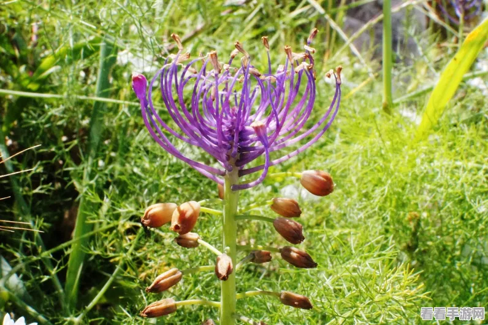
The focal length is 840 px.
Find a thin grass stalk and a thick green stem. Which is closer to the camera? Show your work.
Thin grass stalk: pixel (87, 175), depth ≈ 23.7 cm
Thick green stem: pixel (230, 249), depth ≈ 17.5 cm
Comparison: 17.5 < 23.7
Closer: thick green stem
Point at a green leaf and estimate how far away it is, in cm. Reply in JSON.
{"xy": [59, 55], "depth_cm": 24.7}
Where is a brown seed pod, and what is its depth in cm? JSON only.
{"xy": [159, 308], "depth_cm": 17.4}
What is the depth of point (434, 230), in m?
0.233
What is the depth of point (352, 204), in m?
0.238
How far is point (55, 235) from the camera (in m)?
0.258
